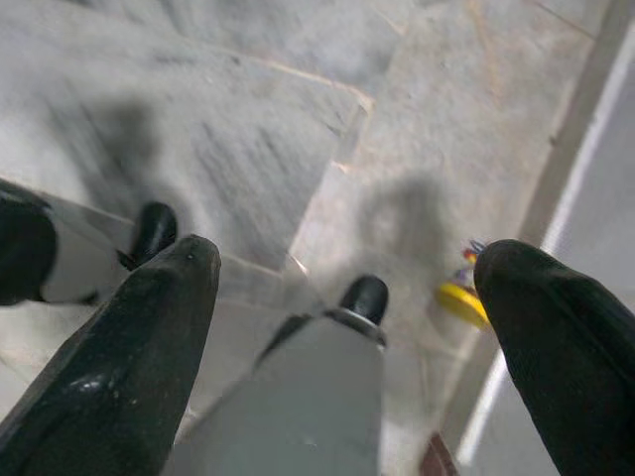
what is the distance from camera to the spot at x=263, y=167 minus the distance to the spot at x=152, y=426
(Unit: cm) A rough figure will do. Answer: 58
Please report the distance between the lens and the spot at x=577, y=46. (Unit: cm) A rough figure will do. Answer: 65
between the spot at x=479, y=262 and the spot at x=284, y=129 which is further from camera Answer: spot at x=284, y=129
how far away is the spot at x=148, y=234 from the camera in this shot
(Unit: cm) A rough figure will do. Answer: 61
Tell me the distance between the camera and the spot at x=242, y=205. (Unit: cm) A rough figure will do. Answer: 65
